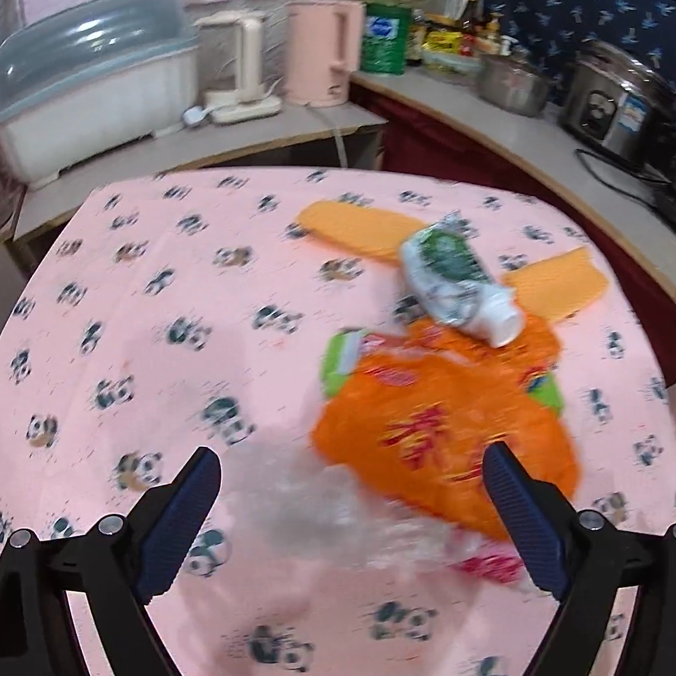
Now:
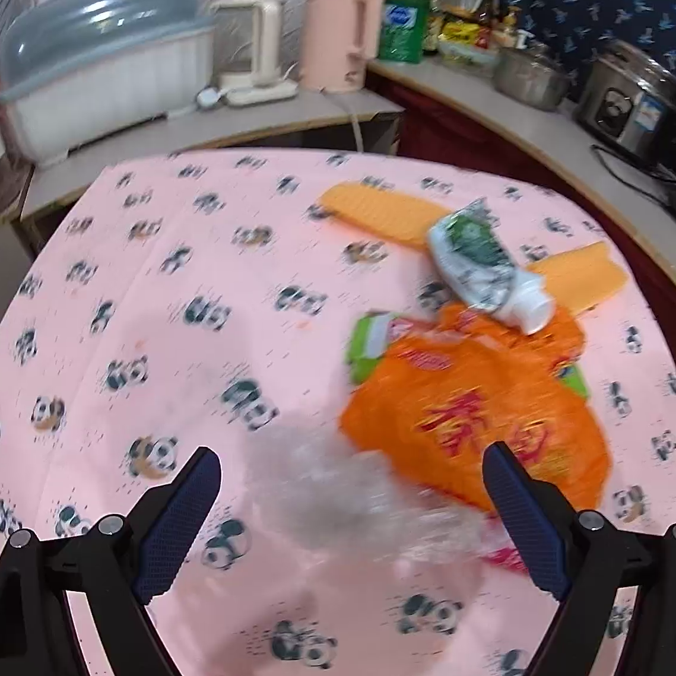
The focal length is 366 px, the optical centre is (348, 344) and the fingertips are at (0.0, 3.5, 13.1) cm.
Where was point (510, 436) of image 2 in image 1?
[472, 449]
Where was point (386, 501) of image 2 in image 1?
[352, 513]
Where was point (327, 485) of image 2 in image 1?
[295, 498]
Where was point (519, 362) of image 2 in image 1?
[486, 376]
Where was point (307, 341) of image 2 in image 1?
[283, 359]
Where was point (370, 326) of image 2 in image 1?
[343, 342]
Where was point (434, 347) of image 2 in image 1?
[400, 363]
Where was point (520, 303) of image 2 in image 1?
[487, 317]
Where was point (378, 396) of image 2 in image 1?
[346, 412]
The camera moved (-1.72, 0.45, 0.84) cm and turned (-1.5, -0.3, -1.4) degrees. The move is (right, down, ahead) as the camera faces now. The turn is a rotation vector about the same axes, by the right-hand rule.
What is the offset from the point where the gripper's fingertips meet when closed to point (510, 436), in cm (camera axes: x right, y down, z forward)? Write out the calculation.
In image 1: (472, 449)
Lens distortion: too large to triangulate
Depth by eye ≈ 15.8 cm
Right of the camera ≈ 7.7 cm
Down from the camera ≈ 4.4 cm
Offset = (right, down, depth) - fingertips = (7.7, 4.4, 15.8) - (0.0, 3.5, 13.1) = (7.7, 0.9, 2.7) cm
If I closed now, would that point be between the fingertips? no
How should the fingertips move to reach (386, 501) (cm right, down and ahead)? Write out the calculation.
In image 1: (352, 513)
Lens distortion: small
Corrected for the turn = (352, 513) rotated by (1.5, 0.3, 1.4) degrees = (350, 502)
Shift in x = 350 - 386 = -36 px
Pixels from centre = 350 - 348 = 2 px
Depth = (focal length * move right - pixels from centre * move ahead) / shift = (366 * (-1.72) - 2 * 0.84) / (-36) = (-629.52 - 1.68) / (-36) = -631.2 / (-36) = 17.5 cm
Right of the camera ≈ 1.9 cm
Down from the camera ≈ 8.1 cm
Offset = (right, down, depth) - fingertips = (1.9, 8.1, 17.5) - (0.0, 3.5, 13.1) = (1.9, 4.6, 4.4) cm
If I closed now, would that point be between the fingertips? no
